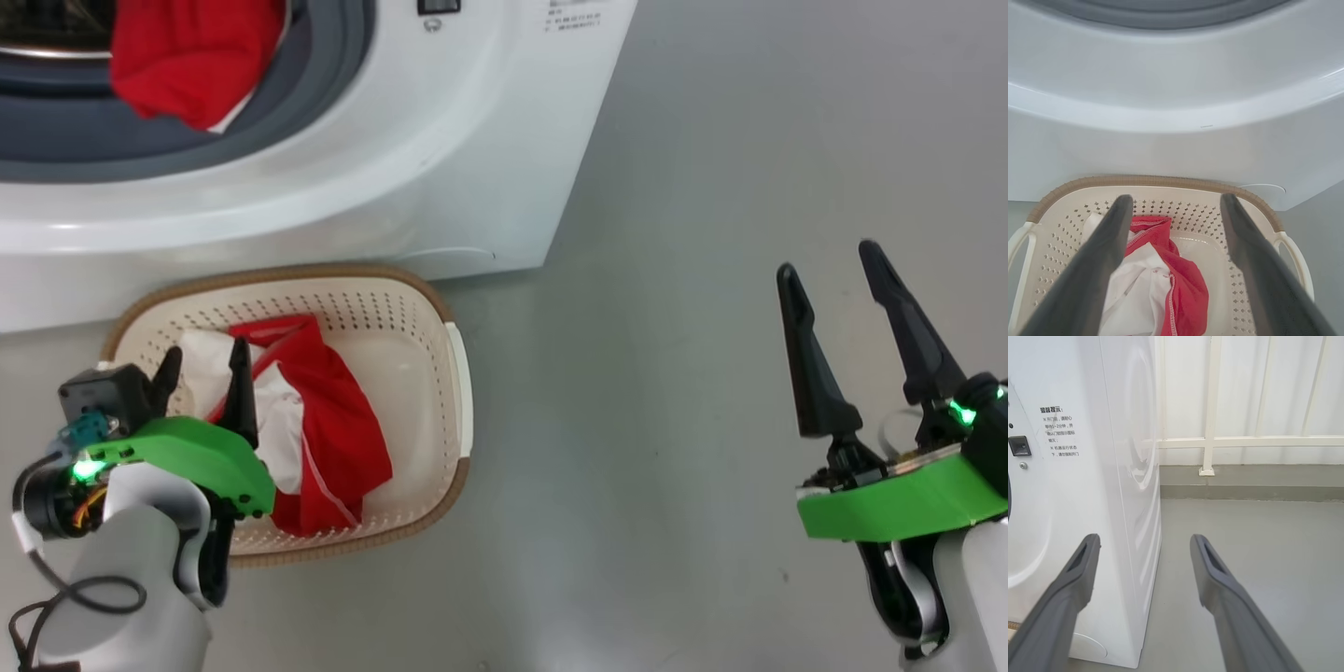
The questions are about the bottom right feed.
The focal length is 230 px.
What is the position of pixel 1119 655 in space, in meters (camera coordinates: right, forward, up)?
(-0.111, 0.413, -0.299)

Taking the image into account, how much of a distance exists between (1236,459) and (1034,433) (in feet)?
3.990

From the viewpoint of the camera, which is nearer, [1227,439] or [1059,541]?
[1059,541]

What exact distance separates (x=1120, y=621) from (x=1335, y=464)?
137.8 centimetres

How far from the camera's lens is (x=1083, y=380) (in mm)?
192

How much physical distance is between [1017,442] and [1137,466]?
0.195 metres

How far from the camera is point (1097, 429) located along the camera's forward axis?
0.218 m

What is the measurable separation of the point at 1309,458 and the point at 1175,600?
1.085 m

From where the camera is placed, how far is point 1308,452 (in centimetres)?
130.0

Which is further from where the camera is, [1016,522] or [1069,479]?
[1016,522]

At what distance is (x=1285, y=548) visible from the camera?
839 mm

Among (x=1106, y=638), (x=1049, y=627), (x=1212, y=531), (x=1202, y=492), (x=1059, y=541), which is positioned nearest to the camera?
(x=1049, y=627)

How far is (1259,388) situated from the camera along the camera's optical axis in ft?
3.715

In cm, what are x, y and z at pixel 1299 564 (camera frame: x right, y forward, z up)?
(38.0, 77.0, -19.1)

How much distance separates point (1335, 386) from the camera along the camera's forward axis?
3.596 feet

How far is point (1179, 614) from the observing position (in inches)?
23.00

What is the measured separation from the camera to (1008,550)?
318 millimetres

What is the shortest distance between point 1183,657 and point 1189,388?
1.089 metres

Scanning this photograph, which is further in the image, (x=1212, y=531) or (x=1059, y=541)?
(x=1212, y=531)

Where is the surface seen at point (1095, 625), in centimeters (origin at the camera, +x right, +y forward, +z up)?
(-14.0, 36.4, -21.2)

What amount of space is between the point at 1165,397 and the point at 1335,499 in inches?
35.36

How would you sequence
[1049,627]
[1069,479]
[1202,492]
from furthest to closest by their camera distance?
[1202,492], [1069,479], [1049,627]

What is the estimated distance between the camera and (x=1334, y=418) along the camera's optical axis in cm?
115.1
